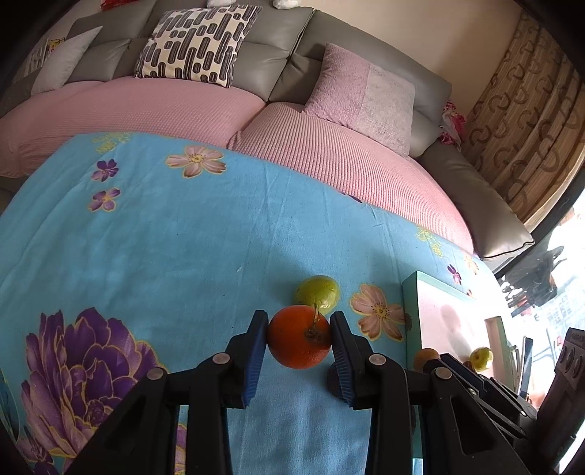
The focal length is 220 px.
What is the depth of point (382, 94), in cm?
57.6
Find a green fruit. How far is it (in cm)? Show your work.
Position in the image: (320, 291)
Opposite edges: (300, 284), (338, 301)
Size in pixels = √((338 - 300)² + (301 - 284)²) = 42 px
Physical size ≈ 3.9 cm
Distance from the camera = focal length · physical size / size in pixels = 220 · 3.9 / 42 = 20.4 cm
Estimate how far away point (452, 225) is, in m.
0.515
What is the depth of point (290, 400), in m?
0.152
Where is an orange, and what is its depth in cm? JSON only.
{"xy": [297, 335], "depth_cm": 10.8}
